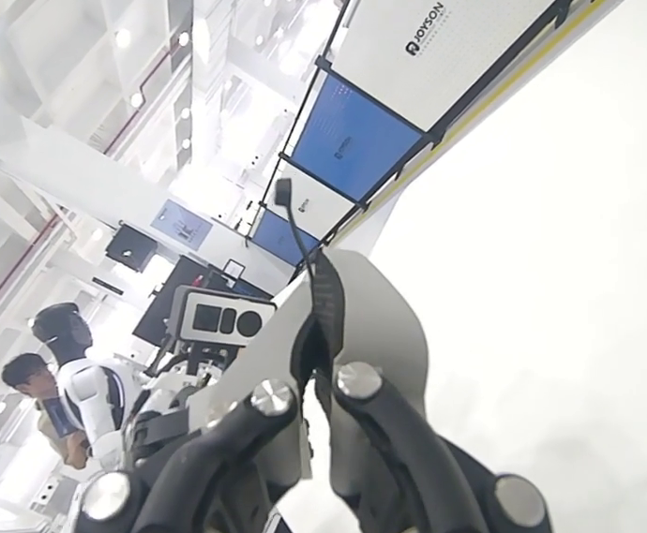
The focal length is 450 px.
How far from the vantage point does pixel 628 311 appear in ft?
0.710

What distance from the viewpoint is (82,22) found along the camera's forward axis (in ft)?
21.054

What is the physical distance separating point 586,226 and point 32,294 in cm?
912.1

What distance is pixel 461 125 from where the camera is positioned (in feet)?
9.527

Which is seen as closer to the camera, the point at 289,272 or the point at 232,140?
the point at 289,272

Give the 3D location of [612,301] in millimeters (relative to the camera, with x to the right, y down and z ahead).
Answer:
(160, 19, 229)

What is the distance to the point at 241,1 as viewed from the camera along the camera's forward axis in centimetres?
749.1

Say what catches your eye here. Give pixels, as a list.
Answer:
- zip tie (300, 233)

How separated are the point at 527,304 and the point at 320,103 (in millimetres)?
3431

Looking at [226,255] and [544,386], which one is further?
[226,255]

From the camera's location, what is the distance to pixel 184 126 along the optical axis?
25.474 ft

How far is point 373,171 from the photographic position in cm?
384.7

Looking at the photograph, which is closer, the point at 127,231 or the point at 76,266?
the point at 127,231

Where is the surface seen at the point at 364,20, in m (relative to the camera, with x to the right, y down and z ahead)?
(0.274, -1.542, 2.716)

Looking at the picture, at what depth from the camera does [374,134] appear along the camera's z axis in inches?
137.11

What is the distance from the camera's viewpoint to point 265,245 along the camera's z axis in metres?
5.764

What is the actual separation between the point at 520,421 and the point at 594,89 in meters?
0.305

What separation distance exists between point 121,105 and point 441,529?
28.393 feet
